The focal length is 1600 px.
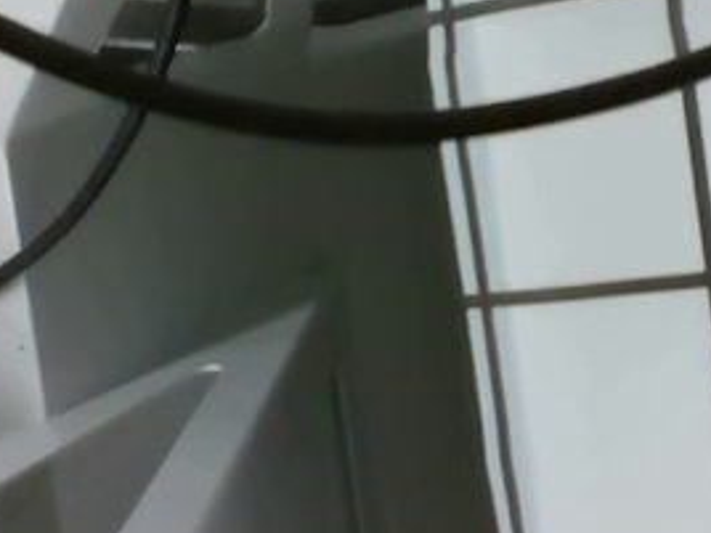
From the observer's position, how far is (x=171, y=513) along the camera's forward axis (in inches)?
14.39

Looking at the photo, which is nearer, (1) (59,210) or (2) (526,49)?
(2) (526,49)

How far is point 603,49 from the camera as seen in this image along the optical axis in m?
0.275

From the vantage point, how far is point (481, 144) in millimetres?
286

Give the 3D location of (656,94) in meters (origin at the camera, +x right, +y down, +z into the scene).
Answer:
(0.051, -0.029, 0.270)

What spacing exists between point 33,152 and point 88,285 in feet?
0.145

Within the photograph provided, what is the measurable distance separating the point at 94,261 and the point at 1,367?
4.2cm

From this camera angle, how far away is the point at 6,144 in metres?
0.450

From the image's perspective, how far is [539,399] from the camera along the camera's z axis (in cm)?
29.0

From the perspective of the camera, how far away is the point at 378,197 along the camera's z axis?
553mm

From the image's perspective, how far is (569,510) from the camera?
0.951 ft

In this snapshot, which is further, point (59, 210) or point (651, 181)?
point (59, 210)

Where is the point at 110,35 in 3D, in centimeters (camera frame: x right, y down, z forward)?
(-6.6, -6.2, 43.1)

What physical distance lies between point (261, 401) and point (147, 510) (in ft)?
0.258

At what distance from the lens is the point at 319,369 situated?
52.5cm

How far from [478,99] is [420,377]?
0.268 meters

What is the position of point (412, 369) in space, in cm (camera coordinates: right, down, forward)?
(1.9, 3.5, 54.8)

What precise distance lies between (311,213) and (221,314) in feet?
0.170

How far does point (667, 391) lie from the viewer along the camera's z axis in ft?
0.915

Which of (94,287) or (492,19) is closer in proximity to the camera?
(492,19)

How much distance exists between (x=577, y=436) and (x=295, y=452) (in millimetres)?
195
